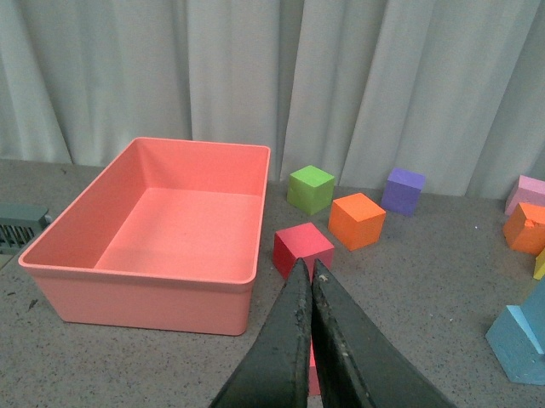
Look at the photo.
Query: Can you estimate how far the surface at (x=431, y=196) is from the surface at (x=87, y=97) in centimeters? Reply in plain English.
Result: Approximately 72.1 cm.
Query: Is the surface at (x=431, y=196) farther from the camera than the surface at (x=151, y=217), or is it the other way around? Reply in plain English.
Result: The surface at (x=431, y=196) lies farther out.
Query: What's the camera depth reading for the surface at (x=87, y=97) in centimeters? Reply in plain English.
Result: About 66.4 cm.
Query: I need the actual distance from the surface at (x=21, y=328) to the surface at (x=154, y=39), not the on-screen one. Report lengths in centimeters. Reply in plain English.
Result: It comes to 48.6 cm.
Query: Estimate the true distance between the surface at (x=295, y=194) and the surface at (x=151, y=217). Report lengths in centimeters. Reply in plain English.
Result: ~25.6 cm
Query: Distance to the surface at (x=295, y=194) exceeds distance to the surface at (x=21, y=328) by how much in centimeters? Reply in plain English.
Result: Roughly 23.3 cm.
